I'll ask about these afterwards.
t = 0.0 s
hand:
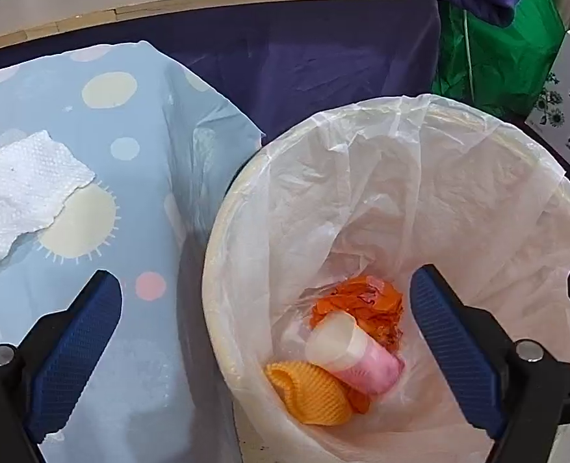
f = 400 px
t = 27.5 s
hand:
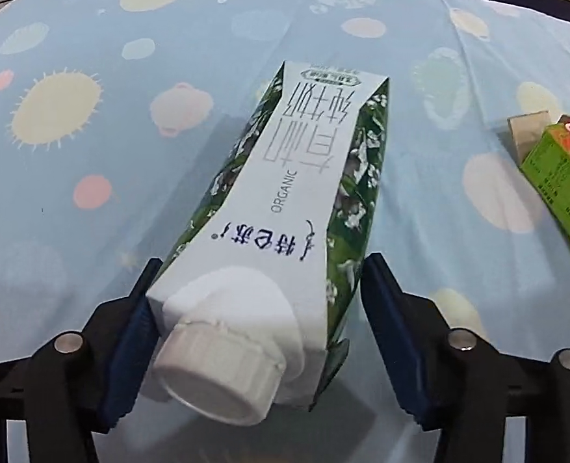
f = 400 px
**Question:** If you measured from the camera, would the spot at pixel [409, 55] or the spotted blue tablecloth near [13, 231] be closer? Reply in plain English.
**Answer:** The spotted blue tablecloth near [13, 231] is closer.

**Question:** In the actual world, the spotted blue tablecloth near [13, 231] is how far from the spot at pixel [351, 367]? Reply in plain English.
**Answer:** roughly 6.1 in

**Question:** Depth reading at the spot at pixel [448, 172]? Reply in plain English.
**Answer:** The depth is 7.0 in.

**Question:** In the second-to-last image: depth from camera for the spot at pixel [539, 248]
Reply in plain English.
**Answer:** The spot at pixel [539, 248] sits about 9.9 in away.

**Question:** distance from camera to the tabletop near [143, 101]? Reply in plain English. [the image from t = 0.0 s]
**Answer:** It's roughly 12.3 in from the lens.

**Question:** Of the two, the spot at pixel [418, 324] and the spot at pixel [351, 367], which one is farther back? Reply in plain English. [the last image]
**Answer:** The spot at pixel [351, 367], it's more distant.

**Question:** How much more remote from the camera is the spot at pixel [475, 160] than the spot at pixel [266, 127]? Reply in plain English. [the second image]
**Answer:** The spot at pixel [475, 160] is farther by 2.3 in.

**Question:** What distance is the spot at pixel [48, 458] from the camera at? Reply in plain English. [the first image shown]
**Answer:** It's about 6.7 in away.

